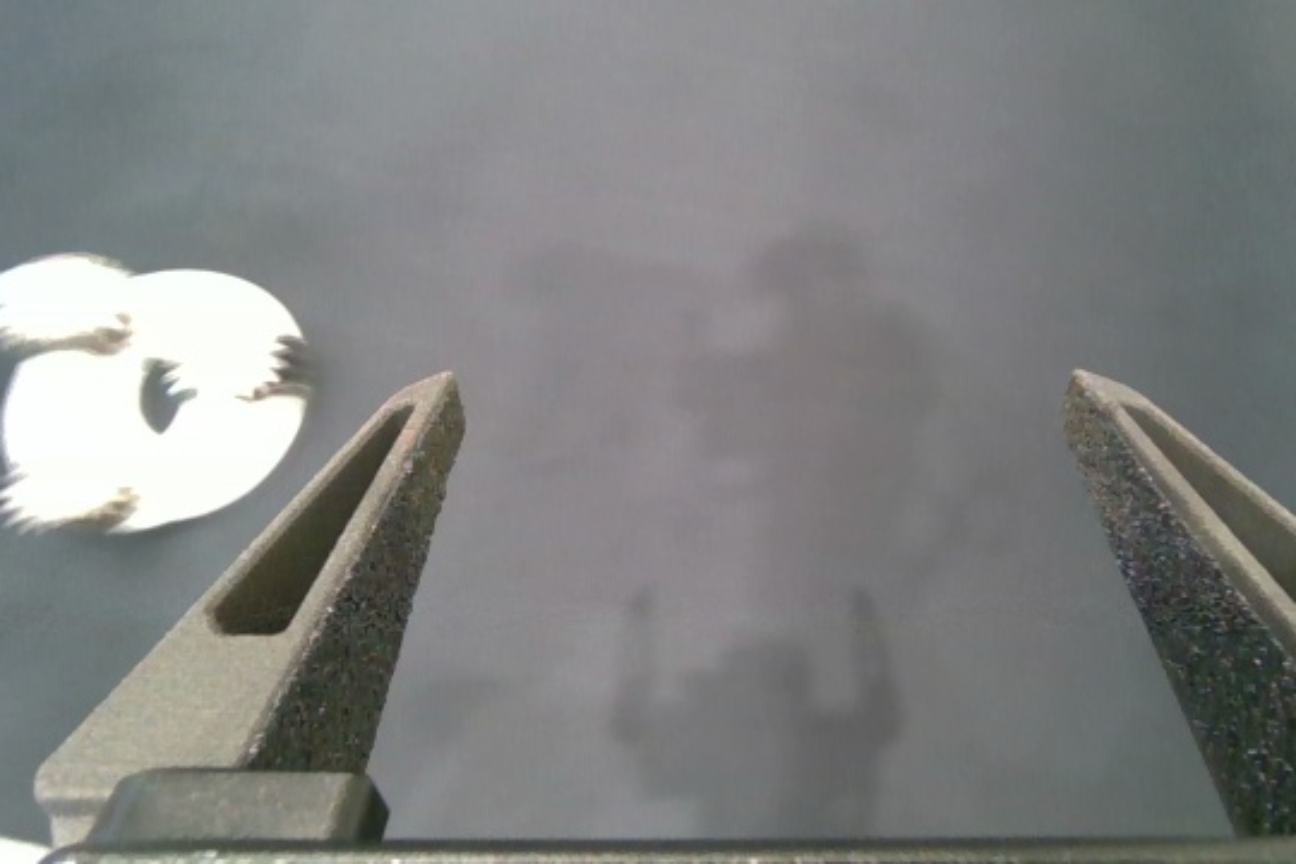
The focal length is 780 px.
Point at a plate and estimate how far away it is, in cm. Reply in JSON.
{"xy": [214, 457], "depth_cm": 40.2}
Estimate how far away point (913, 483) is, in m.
0.39
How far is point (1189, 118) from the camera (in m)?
0.43
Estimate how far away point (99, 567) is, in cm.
39.5
